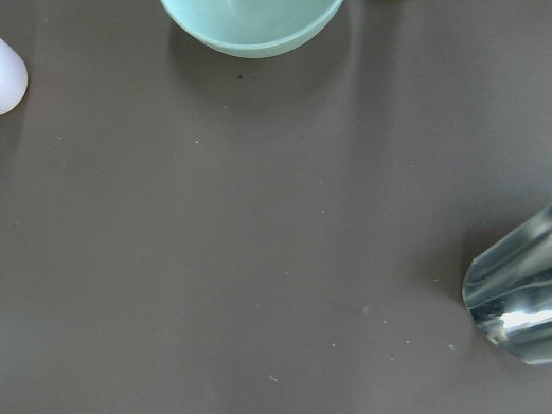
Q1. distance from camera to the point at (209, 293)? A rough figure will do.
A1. Approximately 0.35 meters.

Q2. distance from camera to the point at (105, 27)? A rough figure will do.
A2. Approximately 0.38 meters.

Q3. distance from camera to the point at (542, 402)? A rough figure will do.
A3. Approximately 0.31 meters.

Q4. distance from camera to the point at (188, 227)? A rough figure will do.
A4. Approximately 0.35 meters.

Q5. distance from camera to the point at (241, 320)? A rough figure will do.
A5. Approximately 0.34 meters.

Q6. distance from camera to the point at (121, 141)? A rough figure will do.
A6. Approximately 0.37 meters.

